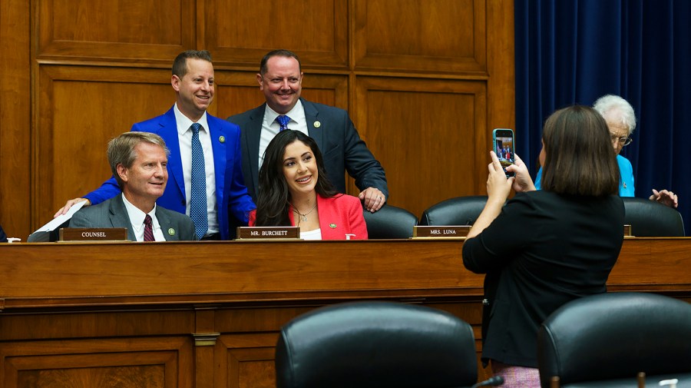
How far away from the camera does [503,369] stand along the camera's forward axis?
2.33 meters

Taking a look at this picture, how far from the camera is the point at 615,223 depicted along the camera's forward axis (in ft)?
7.72

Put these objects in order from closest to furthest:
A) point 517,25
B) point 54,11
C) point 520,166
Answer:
point 520,166, point 54,11, point 517,25

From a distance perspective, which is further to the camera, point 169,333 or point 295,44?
point 295,44

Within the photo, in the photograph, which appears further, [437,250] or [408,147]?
[408,147]

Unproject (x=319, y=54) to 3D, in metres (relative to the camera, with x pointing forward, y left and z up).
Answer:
(5.32, 0.15, 0.83)

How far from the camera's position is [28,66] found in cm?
488

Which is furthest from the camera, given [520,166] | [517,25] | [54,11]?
[517,25]

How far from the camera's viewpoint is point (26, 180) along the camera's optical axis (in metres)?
4.84

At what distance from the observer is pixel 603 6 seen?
19.8ft

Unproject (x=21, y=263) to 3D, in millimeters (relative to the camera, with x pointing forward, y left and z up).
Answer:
(2846, 1037, -224)

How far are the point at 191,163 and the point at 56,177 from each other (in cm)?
122

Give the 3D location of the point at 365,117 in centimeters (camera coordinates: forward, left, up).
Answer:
(539, -12, 46)

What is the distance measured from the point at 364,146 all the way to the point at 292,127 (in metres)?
0.39

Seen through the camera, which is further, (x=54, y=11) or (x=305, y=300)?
(x=54, y=11)

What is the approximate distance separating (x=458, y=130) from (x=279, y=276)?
9.11 feet

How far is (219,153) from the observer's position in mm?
4035

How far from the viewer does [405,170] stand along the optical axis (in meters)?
5.47

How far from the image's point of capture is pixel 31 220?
15.9 ft

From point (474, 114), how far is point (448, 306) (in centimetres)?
259

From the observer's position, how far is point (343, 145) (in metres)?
4.47

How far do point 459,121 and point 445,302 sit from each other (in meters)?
2.54

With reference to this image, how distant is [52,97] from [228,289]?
8.02ft
